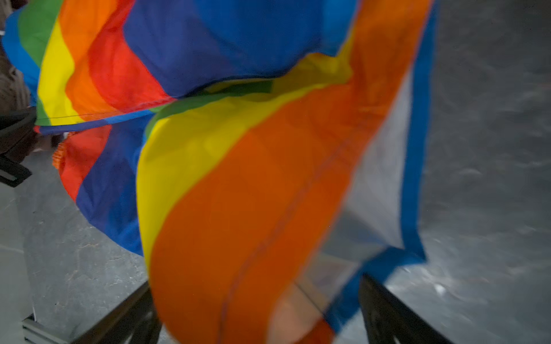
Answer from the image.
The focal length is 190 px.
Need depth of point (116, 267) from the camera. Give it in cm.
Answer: 31.3 centimetres
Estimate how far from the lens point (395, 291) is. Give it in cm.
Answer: 14.8 centimetres
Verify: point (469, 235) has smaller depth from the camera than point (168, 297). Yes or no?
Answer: No
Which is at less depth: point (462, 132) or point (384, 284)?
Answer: Point (462, 132)
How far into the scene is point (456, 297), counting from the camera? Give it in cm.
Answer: 13.3 centimetres
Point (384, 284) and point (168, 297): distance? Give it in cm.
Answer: 15.4 centimetres
